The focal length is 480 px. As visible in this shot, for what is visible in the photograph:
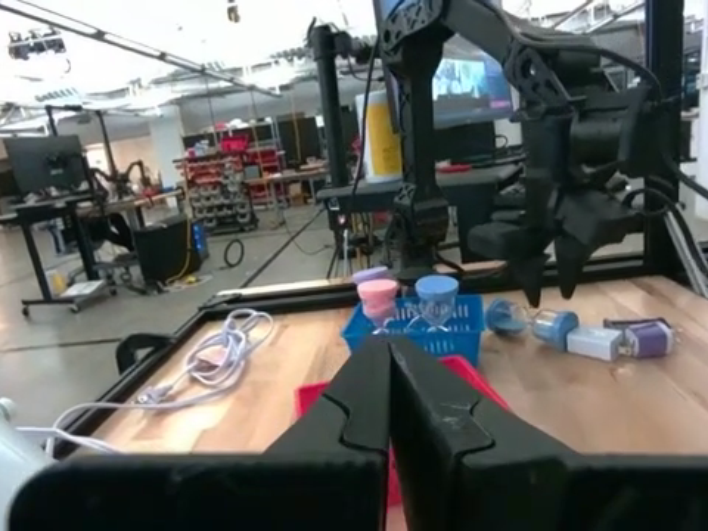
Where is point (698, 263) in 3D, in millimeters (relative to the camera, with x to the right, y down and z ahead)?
(466, -3, 648)

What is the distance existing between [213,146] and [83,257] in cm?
179.6

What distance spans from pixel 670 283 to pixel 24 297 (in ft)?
17.184

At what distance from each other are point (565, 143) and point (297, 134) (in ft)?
16.189

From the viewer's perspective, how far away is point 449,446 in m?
0.063

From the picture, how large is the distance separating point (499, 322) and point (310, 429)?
0.573 meters

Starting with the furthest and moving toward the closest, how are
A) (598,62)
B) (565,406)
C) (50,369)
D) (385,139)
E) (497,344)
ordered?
1. (50,369)
2. (385,139)
3. (497,344)
4. (598,62)
5. (565,406)

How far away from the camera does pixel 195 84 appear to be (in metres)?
4.971

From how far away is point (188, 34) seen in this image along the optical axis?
4.708m

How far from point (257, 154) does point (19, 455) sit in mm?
5169

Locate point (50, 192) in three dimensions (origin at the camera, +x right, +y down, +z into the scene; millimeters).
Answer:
(-2370, -571, 3671)

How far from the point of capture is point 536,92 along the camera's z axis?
1.531ft

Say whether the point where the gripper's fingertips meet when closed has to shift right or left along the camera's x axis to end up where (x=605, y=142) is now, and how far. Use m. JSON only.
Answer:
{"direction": "right", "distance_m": 0.215}

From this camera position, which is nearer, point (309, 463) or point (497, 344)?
point (309, 463)

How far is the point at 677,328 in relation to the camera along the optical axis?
1.786 feet

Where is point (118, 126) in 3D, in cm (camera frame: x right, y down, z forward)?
(-246.9, -146.2, 495.3)

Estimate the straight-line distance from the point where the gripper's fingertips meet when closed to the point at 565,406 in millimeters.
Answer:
383

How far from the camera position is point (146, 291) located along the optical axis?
418.4 centimetres

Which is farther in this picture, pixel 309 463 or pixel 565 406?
pixel 565 406

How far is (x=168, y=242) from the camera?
4184mm

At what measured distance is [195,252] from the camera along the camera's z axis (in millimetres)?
4398

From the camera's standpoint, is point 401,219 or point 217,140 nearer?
point 401,219

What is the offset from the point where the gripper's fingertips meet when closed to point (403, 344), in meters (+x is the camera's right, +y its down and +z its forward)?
(0.002, -0.004, -0.010)

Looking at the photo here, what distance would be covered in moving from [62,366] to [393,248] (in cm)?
286.4

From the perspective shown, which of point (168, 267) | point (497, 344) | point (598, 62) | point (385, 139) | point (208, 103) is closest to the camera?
point (598, 62)

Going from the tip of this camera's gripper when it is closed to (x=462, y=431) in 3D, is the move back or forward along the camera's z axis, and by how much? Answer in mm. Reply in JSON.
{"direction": "back", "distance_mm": 45}

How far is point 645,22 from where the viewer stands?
65.7 cm
